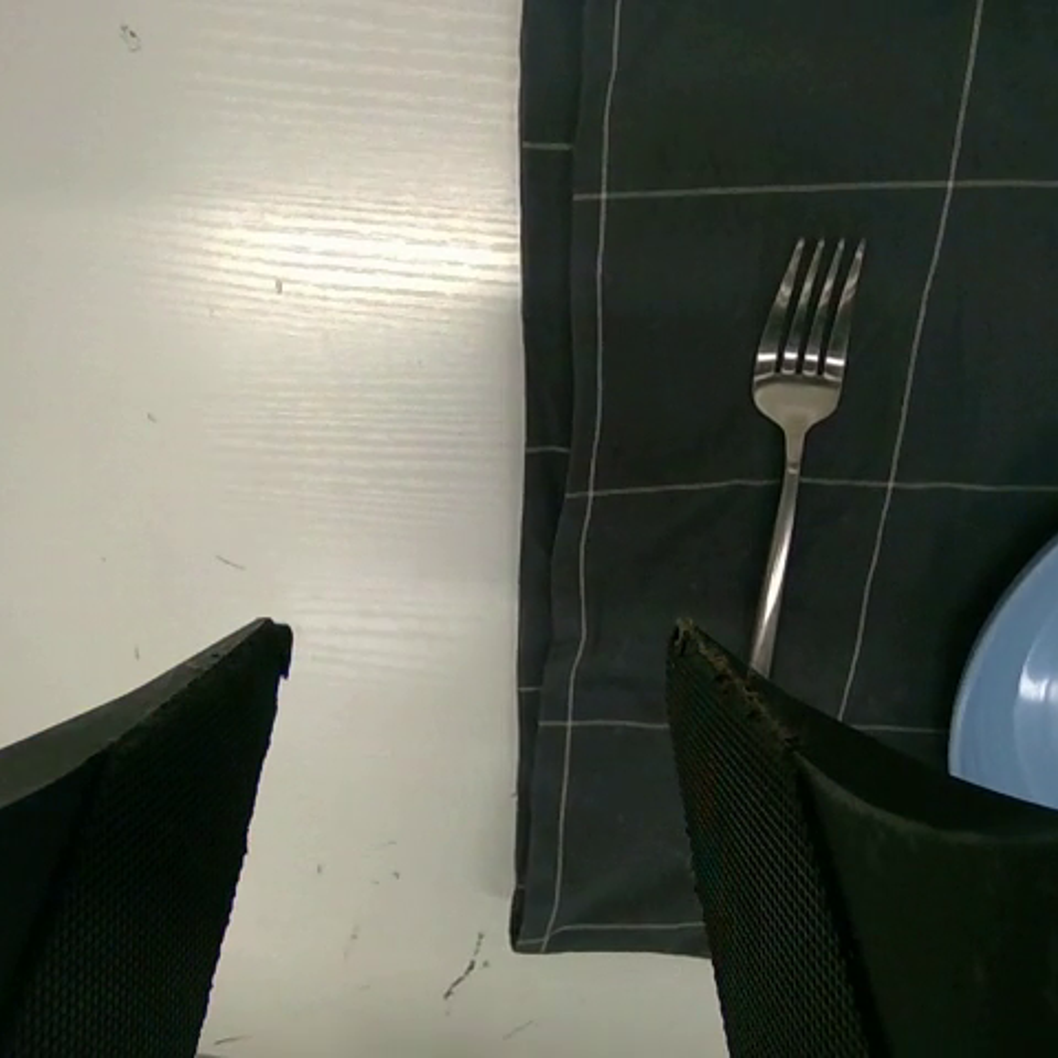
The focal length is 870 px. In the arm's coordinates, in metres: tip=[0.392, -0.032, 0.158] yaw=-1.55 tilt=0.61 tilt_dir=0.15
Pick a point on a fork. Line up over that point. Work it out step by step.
Fork: pixel (799, 373)
Going straight down, the gripper lands at: (523, 470)
Error right in the image ≈ 0.084 m
Error up in the image ≈ 0.032 m
Image right, in the arm's axes = (cos(yaw), sin(yaw)) = (cos(-1.55), sin(-1.55)) = (0.021, -1.000)
Image up, in the arm's axes = (-sin(yaw), cos(yaw)) = (1.000, 0.021)
Move = error right × image right + error up × image up = 0.084 × (0.021, -1.000) + 0.032 × (1.000, 0.021) = (0.034, -0.083) m
New position = tip + move = (0.392, -0.032) + (0.034, -0.083) = (0.426, -0.115) m
Length of the move = √(0.034² + (-0.083)²) = 0.090 m
Lined up before moving (within 0.02 m)? 0.090 ≥ 0.02, so no
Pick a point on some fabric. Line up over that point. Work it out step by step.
Fabric: pixel (1010, 148)
Going straight down, the gripper lands at: (523, 470)
Error right in the image ≈ 0.134 m
Error up in the image ≈ 0.096 m
Image right, in the arm's axes = (cos(yaw), sin(yaw)) = (cos(-1.55), sin(-1.55)) = (0.021, -1.000)
Image up, in the arm's axes = (-sin(yaw), cos(yaw)) = (1.000, 0.021)
Move = error right × image right + error up × image up = 0.134 × (0.021, -1.000) + 0.096 × (1.000, 0.021) = (0.099, -0.132) m
New position = tip + move = (0.392, -0.032) + (0.099, -0.132) = (0.491, -0.164) m
Length of the move = √(0.099² + (-0.132)²) = 0.165 m
Lined up before moving (within 0.02 m)? 0.165 ≥ 0.02, so no
